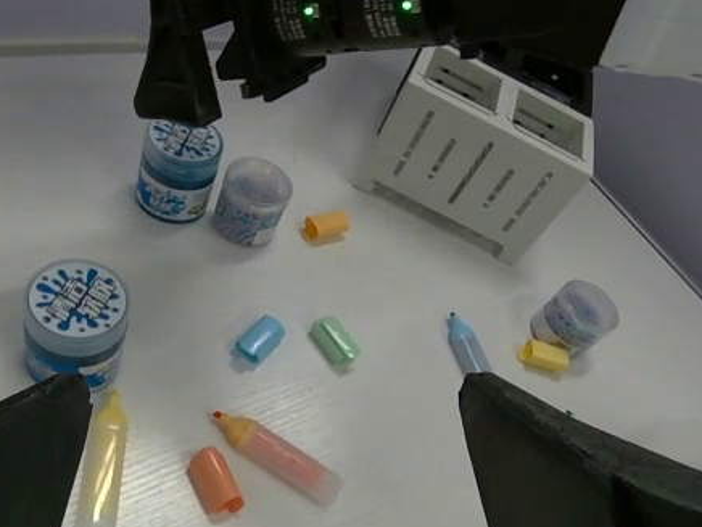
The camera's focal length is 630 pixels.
The spot at (16, 294) and the spot at (404, 268): which is further from the camera?
A. the spot at (16, 294)
B. the spot at (404, 268)
B. the spot at (404, 268)
What's the depth to the spot at (150, 298)?
A. 1219 mm
B. 760 mm
C. 474 mm
D. 1956 mm
C. 474 mm
How far is the spot at (396, 120) to the spot at (251, 13)?
A. 61 mm
B. 127 mm
C. 263 mm
D. 547 mm
C. 263 mm
Give the depth of the spot at (520, 94) relative to the camera.
A. 351 mm
B. 190 mm
C. 650 mm
D. 103 mm
C. 650 mm
What's the depth of the spot at (251, 13) in this frame?
A. 173 mm
B. 354 mm
C. 506 mm
D. 247 mm
B. 354 mm
